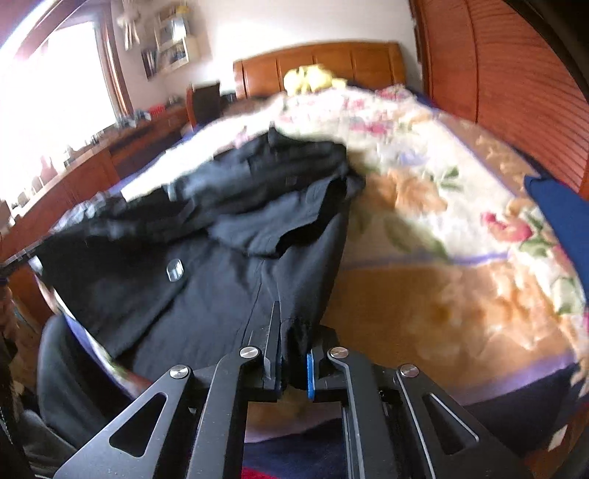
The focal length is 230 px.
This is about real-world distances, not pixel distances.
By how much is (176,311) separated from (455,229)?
13.84 inches

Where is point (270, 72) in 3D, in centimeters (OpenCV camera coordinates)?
(-18.9, -146.9, 146.8)

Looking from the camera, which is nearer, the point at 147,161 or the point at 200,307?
the point at 200,307

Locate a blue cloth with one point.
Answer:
[560,221]

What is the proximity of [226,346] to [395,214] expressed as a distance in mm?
265

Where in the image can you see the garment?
(228,265)

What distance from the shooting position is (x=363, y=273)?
0.223 m

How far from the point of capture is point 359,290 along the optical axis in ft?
0.683

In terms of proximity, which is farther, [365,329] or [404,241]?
[404,241]

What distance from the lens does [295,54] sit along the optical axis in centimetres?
134.4

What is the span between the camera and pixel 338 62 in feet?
4.266

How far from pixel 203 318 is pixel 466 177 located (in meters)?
0.493

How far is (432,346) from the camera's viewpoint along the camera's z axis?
0.501 feet

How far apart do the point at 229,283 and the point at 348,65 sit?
1.871m

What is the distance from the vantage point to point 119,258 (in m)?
0.235

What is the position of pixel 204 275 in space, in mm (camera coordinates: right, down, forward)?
(-95, 26, 235)

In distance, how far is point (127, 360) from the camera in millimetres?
163

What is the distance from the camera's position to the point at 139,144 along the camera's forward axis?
1193 millimetres

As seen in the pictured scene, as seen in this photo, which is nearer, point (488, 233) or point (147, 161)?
point (488, 233)
